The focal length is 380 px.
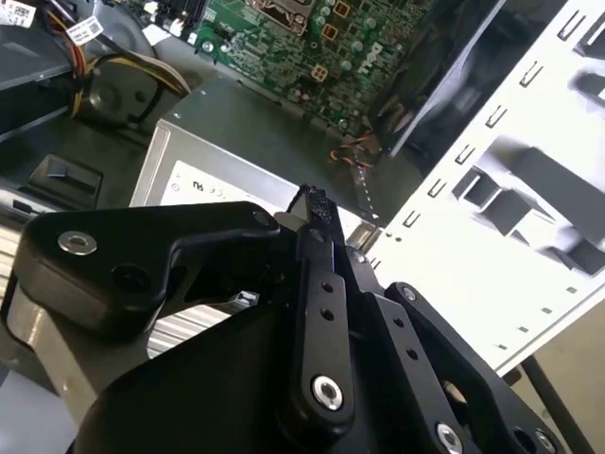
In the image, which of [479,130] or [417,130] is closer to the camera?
[479,130]

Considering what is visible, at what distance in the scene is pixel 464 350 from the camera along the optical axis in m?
0.10

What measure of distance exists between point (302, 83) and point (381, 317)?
0.28 meters

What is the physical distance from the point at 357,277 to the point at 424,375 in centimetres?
3.8

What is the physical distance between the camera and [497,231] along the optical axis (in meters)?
0.41

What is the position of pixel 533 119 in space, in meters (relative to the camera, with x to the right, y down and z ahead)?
(0.216, -0.099, 0.345)

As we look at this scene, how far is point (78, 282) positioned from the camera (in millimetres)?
63

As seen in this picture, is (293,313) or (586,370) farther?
(586,370)

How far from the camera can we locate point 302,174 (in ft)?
0.78

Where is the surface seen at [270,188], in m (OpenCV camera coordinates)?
(-0.018, -0.022, 0.218)

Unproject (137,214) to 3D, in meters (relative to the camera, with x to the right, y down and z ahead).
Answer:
(-0.038, -0.003, 0.085)

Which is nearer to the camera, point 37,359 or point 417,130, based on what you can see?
point 37,359

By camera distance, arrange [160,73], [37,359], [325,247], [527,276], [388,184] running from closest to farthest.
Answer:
[37,359], [325,247], [388,184], [160,73], [527,276]

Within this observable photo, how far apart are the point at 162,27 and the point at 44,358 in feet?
1.01

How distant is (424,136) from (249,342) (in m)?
0.17

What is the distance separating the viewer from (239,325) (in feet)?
0.25

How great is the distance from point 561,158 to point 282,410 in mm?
409

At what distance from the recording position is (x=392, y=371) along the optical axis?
7.6 cm

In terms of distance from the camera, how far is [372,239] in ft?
0.73

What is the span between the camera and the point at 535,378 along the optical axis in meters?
1.47

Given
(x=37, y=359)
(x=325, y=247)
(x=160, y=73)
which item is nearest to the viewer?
(x=37, y=359)

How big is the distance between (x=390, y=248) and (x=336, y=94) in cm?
16.9

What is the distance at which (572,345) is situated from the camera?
1.72m
